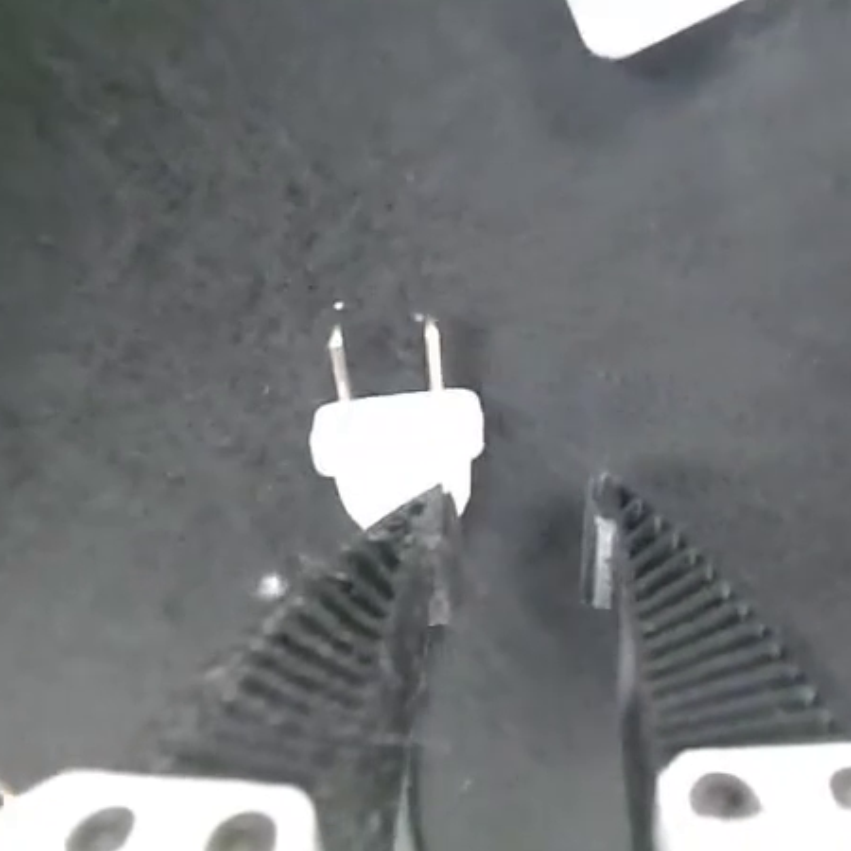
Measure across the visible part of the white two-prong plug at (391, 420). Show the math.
Real span ≈ 2.7 cm
Opposite edges: (311, 432), (483, 408)
Apparent span = √((483 − 311)² + (432 − 408)²) = 174 px
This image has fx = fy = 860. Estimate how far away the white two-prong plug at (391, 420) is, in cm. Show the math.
Depth = focal length × real span / apparent span = 860 × 2.7 / 174 = 13.3 cm
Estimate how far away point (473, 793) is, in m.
0.16
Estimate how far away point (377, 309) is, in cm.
12.5
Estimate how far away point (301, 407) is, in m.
0.13
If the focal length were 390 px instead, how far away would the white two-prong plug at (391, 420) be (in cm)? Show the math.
Depth = focal length × real span / apparent span = 390 × 2.7 / 174 = 6.1 cm
